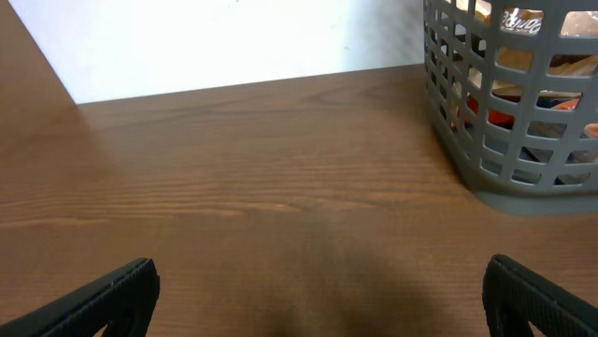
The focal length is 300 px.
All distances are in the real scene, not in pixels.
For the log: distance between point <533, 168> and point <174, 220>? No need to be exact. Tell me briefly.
About 33 centimeters, straight-line.

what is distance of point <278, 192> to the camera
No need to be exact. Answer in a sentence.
I'd estimate 34 centimeters.

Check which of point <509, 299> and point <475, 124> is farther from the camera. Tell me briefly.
Point <475, 124>, by depth.

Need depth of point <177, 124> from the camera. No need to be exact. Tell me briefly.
Around 51 centimeters.

